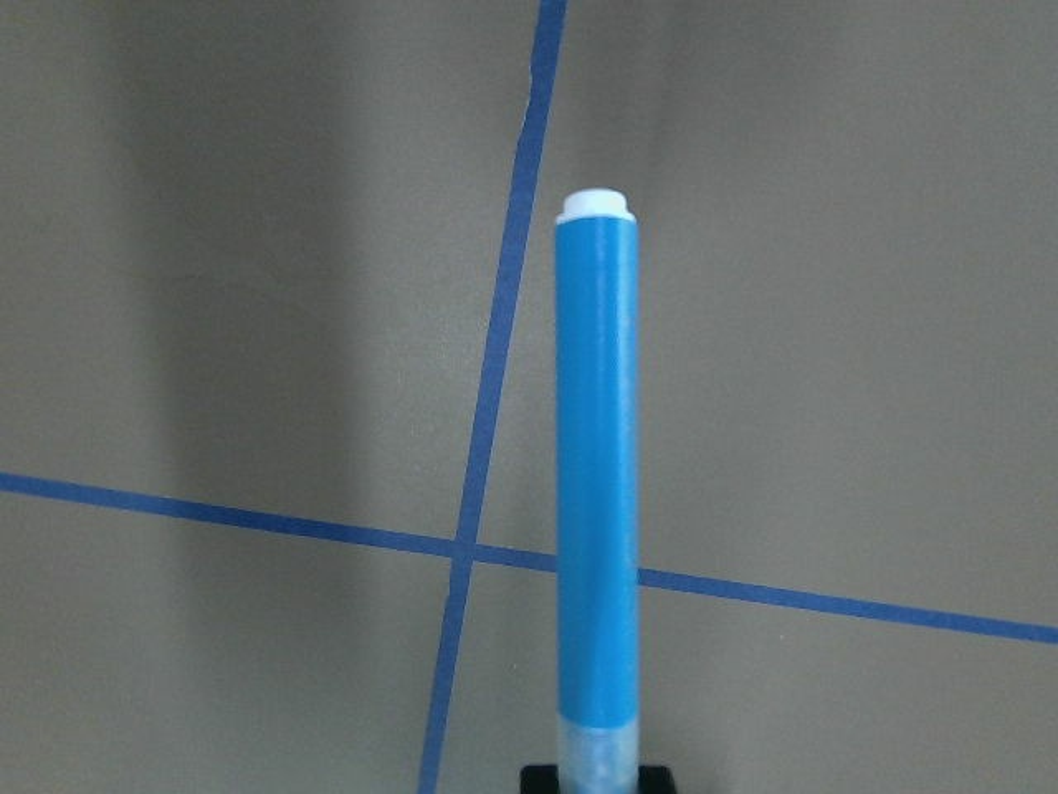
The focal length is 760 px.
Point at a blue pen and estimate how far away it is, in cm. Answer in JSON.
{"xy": [597, 239], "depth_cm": 12.0}
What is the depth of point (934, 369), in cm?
33.1
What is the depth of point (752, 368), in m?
0.332
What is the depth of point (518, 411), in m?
0.341
